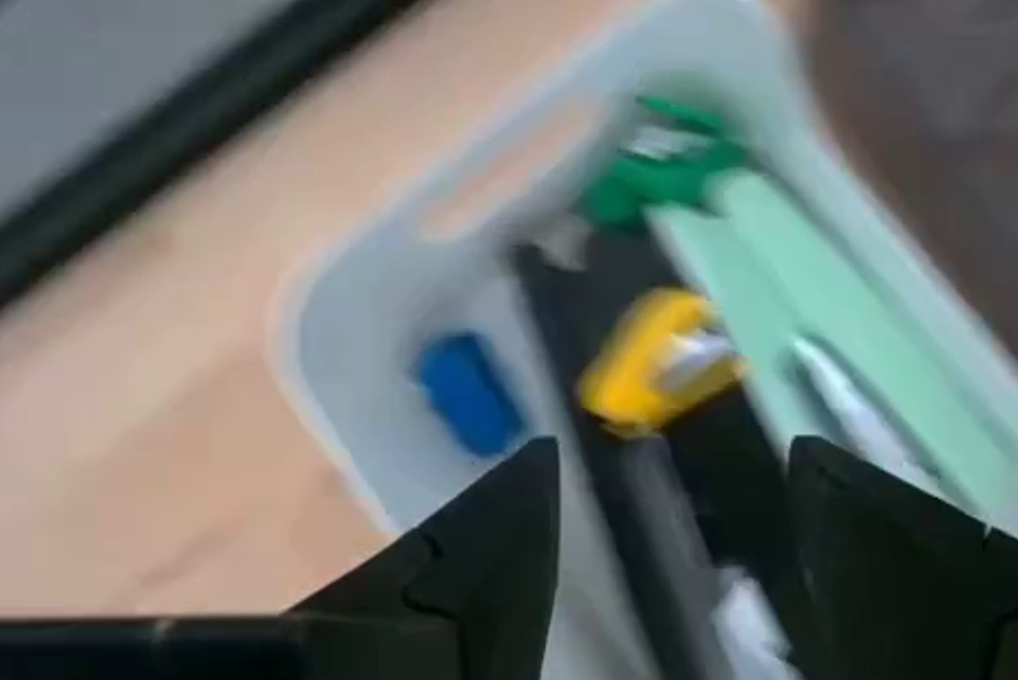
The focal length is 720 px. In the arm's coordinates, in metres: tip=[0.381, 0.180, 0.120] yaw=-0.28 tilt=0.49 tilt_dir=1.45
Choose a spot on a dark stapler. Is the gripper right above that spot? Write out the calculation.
Dark stapler: pixel (653, 482)
Spot straight below the gripper: (672, 447)
Error right in the image ~ -0.005 m
Error up in the image ~ -0.009 m
Image right, in the arm's axes = (cos(yaw), sin(yaw)) = (cos(-0.28), sin(-0.28)) = (0.961, -0.276)
Image up, in the arm's axes = (-sin(yaw), cos(yaw)) = (0.276, 0.961)
Move = error right * image right + error up * image up = -0.005 * (0.961, -0.276) + (-0.009) * (0.276, 0.961) = (-0.007, -0.007) m
Target = tip + move = (0.381, 0.180) + (-0.007, -0.007) = (0.374, 0.173) m
Distance to move = sqrt((-0.007)**2 + (-0.007)**2) = 0.010 m
Lined up (within 0.02 m)? 0.010 < 0.02, so yes
